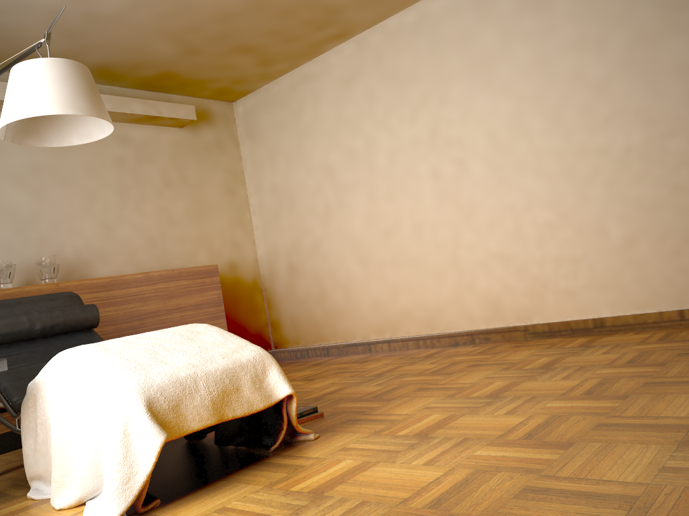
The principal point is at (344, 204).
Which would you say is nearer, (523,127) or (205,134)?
(523,127)

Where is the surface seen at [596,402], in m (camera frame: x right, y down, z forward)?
(0.88, 0.69, 2.07)

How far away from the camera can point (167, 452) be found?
8.23 feet

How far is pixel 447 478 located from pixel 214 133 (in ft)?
14.5

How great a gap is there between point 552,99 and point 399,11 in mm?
1392

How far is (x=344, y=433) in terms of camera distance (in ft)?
7.47

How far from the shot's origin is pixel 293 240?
524cm

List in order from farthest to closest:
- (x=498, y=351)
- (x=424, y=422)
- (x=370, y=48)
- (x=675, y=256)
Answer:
(x=370, y=48), (x=498, y=351), (x=675, y=256), (x=424, y=422)

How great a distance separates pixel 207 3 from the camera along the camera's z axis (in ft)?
12.5

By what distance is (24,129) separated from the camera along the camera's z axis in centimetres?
262

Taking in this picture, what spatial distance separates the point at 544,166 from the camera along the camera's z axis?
3.73 meters

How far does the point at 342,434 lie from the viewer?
2.27 metres

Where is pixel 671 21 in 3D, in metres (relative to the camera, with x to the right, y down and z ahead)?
(1.78, -1.00, 3.25)

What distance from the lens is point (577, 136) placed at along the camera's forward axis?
3.59 m

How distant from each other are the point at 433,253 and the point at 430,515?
2965mm

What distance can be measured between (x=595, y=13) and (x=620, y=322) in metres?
1.82

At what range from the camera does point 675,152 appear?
3.24m

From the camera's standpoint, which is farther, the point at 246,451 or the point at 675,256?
the point at 675,256

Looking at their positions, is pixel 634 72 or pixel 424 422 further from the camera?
pixel 634 72

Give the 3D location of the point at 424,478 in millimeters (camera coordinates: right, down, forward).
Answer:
(218, 751, 1625)

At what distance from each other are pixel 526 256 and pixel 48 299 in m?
2.82

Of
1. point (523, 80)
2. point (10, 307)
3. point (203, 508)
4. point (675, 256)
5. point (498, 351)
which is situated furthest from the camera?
point (523, 80)

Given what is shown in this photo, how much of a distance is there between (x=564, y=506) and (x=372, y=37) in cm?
386
